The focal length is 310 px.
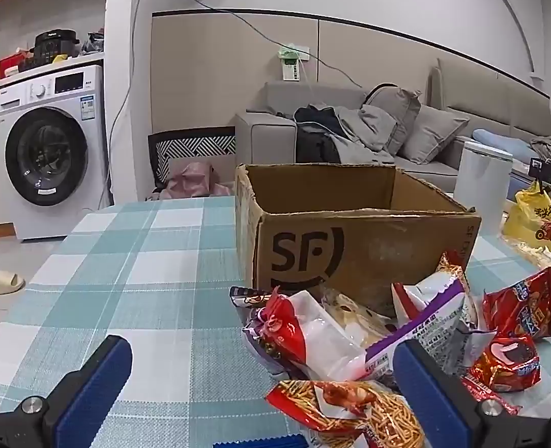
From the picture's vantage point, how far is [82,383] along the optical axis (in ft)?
0.21

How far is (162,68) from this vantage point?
2.28m

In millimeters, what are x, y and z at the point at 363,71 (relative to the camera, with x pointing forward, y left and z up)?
(2478, -786, 1368)

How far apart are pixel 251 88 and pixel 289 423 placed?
2616 millimetres

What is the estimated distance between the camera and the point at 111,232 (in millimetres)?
517

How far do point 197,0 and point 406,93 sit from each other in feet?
6.16

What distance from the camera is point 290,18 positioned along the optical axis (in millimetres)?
2252

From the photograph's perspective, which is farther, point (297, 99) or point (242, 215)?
point (297, 99)

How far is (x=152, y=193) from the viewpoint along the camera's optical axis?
226.1 centimetres

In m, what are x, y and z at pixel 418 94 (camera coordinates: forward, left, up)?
(1.816, -0.956, 0.878)

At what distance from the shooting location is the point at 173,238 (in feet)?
1.66

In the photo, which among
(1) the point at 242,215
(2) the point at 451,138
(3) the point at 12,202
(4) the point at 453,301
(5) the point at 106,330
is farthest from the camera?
(2) the point at 451,138

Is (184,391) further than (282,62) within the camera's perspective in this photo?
No

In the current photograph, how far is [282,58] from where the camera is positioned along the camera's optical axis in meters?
2.38

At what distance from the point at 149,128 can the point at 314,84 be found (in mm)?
1383

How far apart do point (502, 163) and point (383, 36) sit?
2.27 metres

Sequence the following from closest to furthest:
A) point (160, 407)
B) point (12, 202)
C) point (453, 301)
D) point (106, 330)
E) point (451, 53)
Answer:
point (453, 301) → point (160, 407) → point (106, 330) → point (12, 202) → point (451, 53)

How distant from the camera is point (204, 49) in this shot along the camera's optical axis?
228.6cm

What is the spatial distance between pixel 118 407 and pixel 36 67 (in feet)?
7.10

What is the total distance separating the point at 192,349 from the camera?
0.912ft

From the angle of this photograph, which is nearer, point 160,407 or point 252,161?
point 160,407

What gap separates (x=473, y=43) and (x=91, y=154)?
367.2 cm

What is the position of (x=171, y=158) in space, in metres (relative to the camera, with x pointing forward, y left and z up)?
(2.385, 0.830, 0.539)
